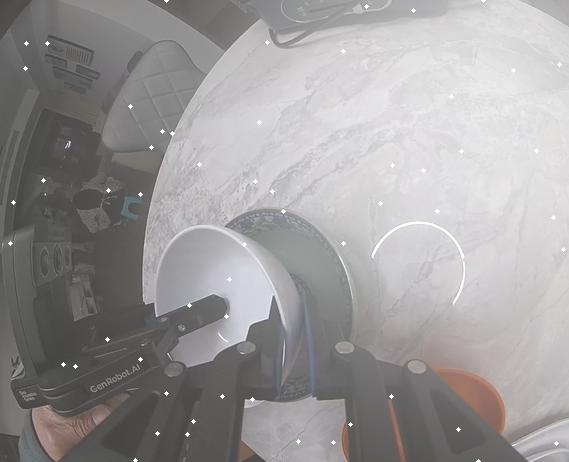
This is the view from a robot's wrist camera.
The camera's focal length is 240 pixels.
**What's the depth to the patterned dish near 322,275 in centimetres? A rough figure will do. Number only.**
17

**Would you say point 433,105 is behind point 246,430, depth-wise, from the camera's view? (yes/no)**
no

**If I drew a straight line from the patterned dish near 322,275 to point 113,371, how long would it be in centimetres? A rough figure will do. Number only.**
15

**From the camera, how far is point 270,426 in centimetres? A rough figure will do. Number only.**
19

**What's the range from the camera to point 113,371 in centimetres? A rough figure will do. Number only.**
8

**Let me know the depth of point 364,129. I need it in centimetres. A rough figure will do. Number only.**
20

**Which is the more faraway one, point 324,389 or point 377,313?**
point 377,313

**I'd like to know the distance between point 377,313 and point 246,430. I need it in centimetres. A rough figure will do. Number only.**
22

